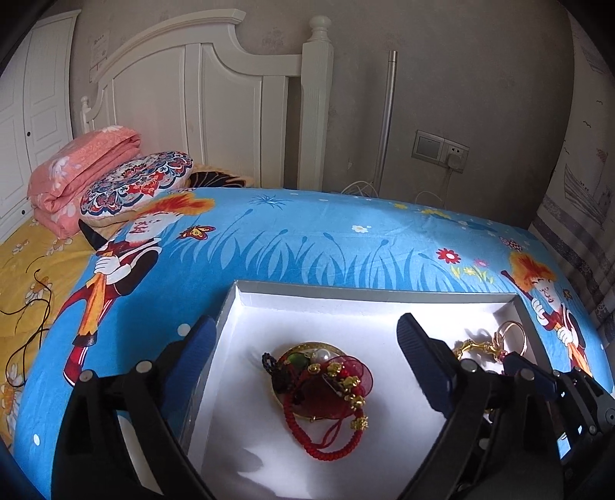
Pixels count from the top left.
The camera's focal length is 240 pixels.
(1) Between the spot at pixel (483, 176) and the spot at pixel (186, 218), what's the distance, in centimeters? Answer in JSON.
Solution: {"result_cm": 80.5}
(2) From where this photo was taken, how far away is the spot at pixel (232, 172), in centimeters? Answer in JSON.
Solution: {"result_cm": 78.5}
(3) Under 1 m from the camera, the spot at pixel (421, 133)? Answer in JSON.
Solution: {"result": true}
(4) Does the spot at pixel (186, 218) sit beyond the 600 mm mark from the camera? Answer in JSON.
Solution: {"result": false}
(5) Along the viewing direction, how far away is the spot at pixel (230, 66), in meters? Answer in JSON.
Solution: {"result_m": 0.551}
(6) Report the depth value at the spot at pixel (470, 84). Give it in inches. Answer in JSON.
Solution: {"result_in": 16.8}
